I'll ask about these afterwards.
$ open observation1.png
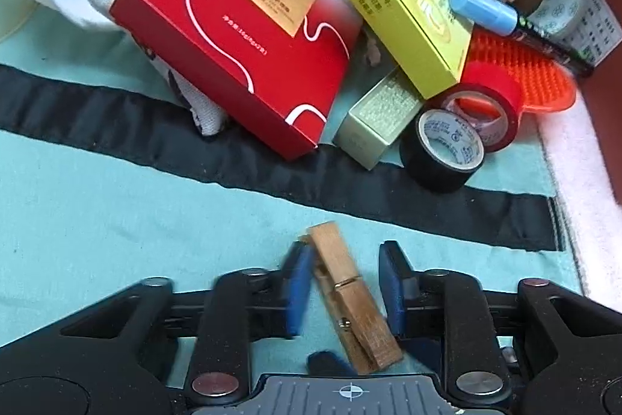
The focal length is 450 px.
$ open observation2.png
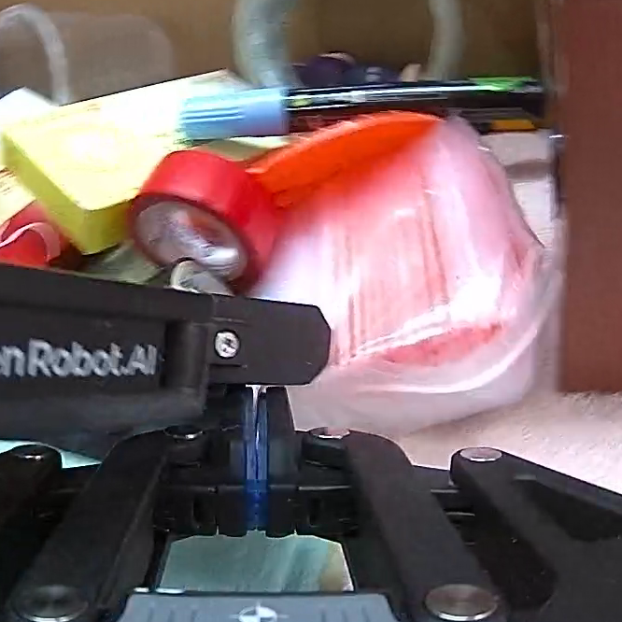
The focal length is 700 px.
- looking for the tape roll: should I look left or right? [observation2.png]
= left
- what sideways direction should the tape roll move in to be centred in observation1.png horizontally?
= left
